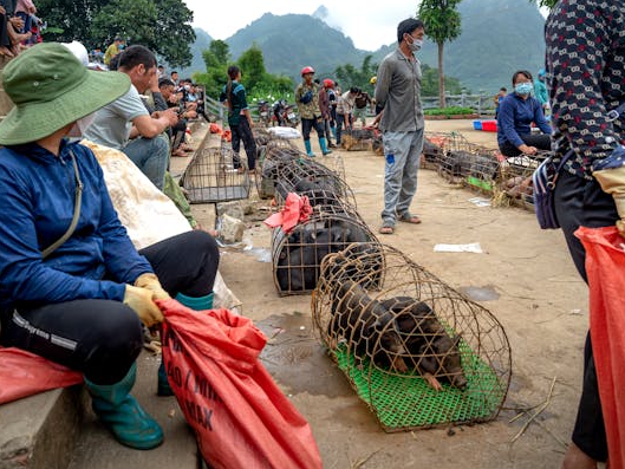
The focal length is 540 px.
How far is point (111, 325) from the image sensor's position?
166cm

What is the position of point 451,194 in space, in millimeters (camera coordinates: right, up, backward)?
(2037, 590, -8116)

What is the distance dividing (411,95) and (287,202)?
2.04 metres

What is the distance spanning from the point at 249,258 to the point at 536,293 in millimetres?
2475

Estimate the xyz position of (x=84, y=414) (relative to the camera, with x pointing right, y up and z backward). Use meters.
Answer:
(-0.87, -0.68, -2.01)

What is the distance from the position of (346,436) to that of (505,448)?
0.68 metres

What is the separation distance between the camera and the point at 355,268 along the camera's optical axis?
12.1ft

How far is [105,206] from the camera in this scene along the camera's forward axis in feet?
7.21

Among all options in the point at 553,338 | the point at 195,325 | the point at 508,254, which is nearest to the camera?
the point at 195,325

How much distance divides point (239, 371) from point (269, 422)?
19 cm

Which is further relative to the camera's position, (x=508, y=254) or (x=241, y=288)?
(x=508, y=254)

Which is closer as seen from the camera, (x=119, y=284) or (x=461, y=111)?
(x=119, y=284)

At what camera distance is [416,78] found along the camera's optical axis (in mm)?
5728

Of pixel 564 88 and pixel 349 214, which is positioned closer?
pixel 564 88

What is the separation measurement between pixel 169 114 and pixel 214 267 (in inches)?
92.3

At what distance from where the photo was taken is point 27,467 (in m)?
1.37

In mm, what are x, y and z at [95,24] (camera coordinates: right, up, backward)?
(-11951, 11554, -29182)

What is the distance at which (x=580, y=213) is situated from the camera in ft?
6.14

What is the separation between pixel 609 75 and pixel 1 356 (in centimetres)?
216

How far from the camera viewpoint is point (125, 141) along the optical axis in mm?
4029

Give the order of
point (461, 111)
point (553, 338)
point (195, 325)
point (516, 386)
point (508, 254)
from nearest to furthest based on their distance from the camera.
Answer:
point (195, 325) < point (516, 386) < point (553, 338) < point (508, 254) < point (461, 111)

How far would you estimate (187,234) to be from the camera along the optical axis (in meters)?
2.33

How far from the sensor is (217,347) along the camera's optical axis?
1.76 meters
